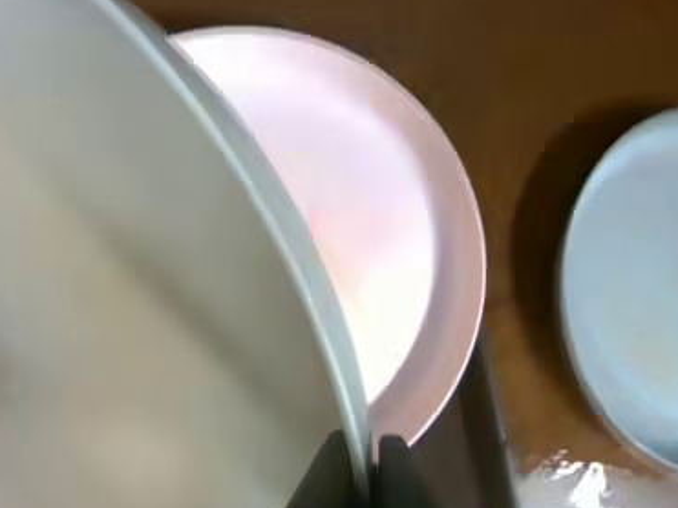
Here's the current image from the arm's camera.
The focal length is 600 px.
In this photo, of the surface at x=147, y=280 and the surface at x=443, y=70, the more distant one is the surface at x=443, y=70.
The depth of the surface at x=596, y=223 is 307 mm.
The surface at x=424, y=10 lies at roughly 302 mm from the camera.
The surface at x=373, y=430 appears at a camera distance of 250 mm.
